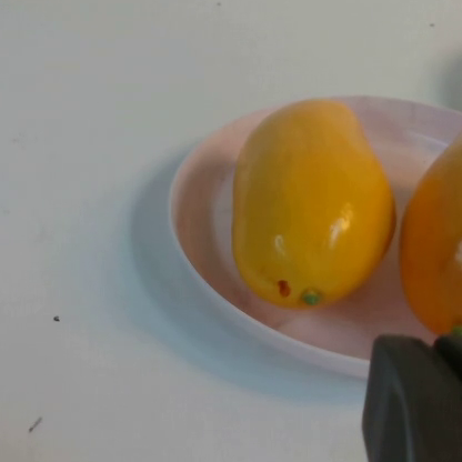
For one of the fruits, the width is 62 mm.
